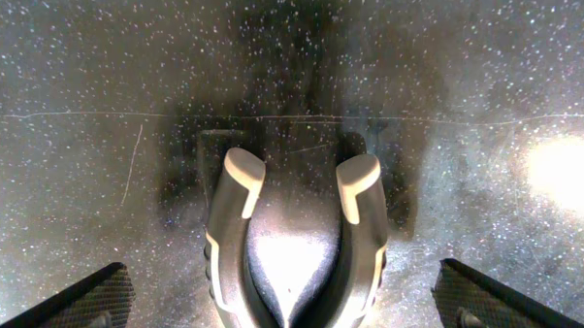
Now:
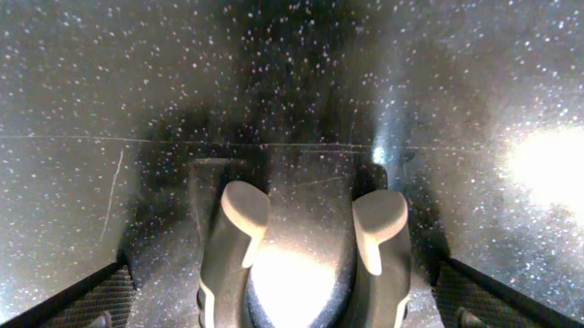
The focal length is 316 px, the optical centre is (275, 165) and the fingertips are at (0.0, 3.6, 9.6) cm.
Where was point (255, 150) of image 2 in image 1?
[252, 122]
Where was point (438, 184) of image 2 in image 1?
[409, 151]
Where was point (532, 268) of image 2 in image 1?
[498, 228]
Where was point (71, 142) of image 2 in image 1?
[100, 117]
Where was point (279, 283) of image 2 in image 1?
[276, 244]
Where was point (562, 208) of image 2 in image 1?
[519, 171]
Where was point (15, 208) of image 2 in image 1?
[51, 176]
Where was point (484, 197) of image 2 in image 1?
[450, 162]
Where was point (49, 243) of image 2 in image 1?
[78, 208]
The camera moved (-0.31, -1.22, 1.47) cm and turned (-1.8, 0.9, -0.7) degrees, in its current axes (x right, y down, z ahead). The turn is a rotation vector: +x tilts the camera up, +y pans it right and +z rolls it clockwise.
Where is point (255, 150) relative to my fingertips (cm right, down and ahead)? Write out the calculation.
Same point in image 1: (252, 122)
Lens distortion: small
With the camera's turn undone = (252, 122) rotated by (1.8, -0.9, 0.7) degrees = (247, 111)
Disparity in y = 111 − 150 = -39 px
Pixels from centre = 111 − 165 = -54 px
Depth = (focal length × move down − pixels from centre × move ahead) ÷ disparity = (316 × (-1.22) − (-54) × 1.47) ÷ (-39) = (-385.52 − (-79.38)) ÷ (-39) = -306.14 ÷ (-39) = 7.8 cm
Right of the camera = (x − centre x) × depth ÷ focal length = (255 − 275) × 7.8 ÷ 316 = -0.5 cm
Down from the camera = (y − centre y) × depth ÷ focal length = (150 − 165) × 7.8 ÷ 316 = -0.4 cm
From the fingertips = (right, down, depth) − fingertips = (-0.5, -0.4, 7.8) − (0.0, 3.6, 9.6) = (-0.5, -4.0, -1.8) cm
Between the fingers? no
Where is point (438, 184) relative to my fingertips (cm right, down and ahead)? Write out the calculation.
Same point in image 1: (409, 151)
Lens distortion: small
With the camera's turn undone = (409, 151) rotated by (1.8, -0.9, 0.7) degrees = (404, 143)
Disparity in y = 143 − 184 = -41 px
Pixels from centre = 143 − 165 = -22 px
Depth = (focal length × move down − pixels from centre × move ahead) ÷ disparity = (316 × (-1.22) − (-22) × 1.47) ÷ (-41) = (-385.52 − (-32.34)) ÷ (-41) = -353.18 ÷ (-41) = 8.6 cm
Right of the camera = (x − centre x) × depth ÷ focal length = (438 − 275) × 8.6 ÷ 316 = 4.4 cm
Down from the camera = (y − centre y) × depth ÷ focal length = (184 − 165) × 8.6 ÷ 316 = 0.5 cm
From the fingertips = (right, down, depth) − fingertips = (4.4, 0.5, 8.6) − (0.0, 3.6, 9.6) = (4.4, -3.1, -1.0) cm
Between the fingers? no
